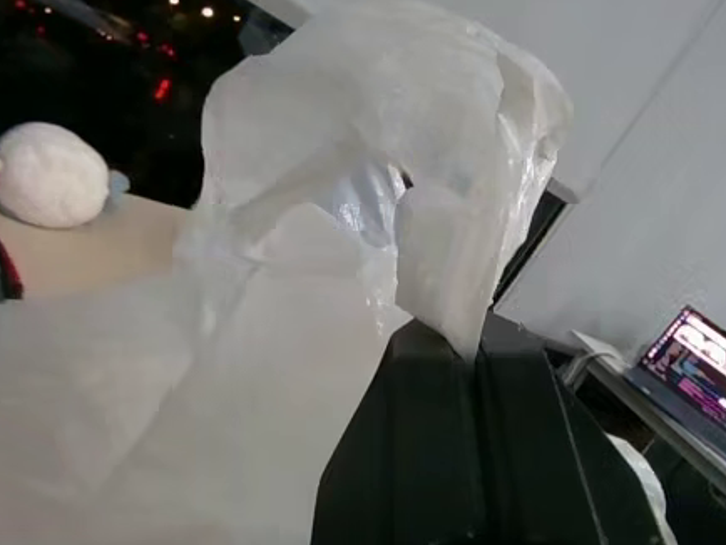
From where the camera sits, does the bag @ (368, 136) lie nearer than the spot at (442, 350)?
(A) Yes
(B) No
(B)

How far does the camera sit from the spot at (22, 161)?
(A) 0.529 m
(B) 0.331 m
(A)

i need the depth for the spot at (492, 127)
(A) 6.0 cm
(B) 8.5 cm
(B)

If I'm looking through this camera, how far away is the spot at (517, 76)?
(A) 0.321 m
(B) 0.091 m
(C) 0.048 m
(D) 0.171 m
(B)

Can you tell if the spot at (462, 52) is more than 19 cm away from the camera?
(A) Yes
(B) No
(B)

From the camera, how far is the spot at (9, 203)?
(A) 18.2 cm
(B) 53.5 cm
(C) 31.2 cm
(B)

